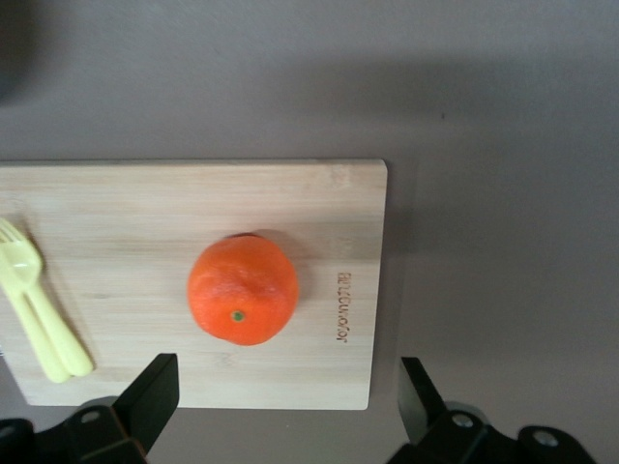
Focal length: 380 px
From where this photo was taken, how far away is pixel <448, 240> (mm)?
approx. 289 millimeters
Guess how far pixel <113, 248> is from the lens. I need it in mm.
approx. 281 millimeters
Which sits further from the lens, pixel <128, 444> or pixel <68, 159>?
pixel <68, 159>
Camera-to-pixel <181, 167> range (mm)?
approx. 254 millimeters
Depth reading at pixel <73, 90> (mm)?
approx. 243 millimeters
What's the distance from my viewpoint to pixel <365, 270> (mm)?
approx. 286 millimeters
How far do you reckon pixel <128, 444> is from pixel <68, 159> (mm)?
approx. 243 millimeters
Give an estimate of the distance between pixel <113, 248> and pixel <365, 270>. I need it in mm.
approx. 191 millimeters
